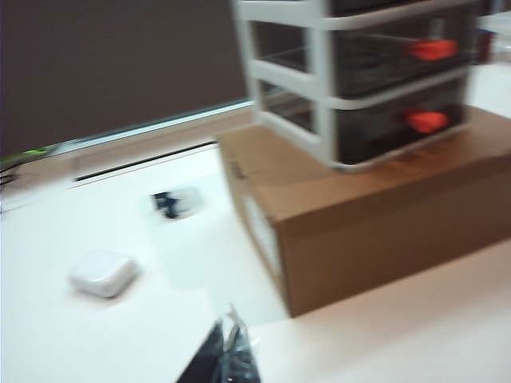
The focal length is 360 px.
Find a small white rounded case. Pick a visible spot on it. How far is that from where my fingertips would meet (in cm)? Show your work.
Where the fingertips would meet: at (226, 337), depth ≈ 9.5 cm
Small white rounded case: at (104, 274), depth ≈ 30.9 cm
Ahead = object depth - fingertip depth = 30.9 - 9.5 = 21.4 cm
Right of the fingertips ≈ -12.4 cm
Down from the fingertips ≈ 3.1 cm
Straight-line distance = √(ahead² + right² + down²) = √(21.4² + (-12.4)² + 3.1²) = 24.9 cm
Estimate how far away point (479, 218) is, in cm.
29.4
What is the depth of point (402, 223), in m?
0.269
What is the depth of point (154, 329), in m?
0.279
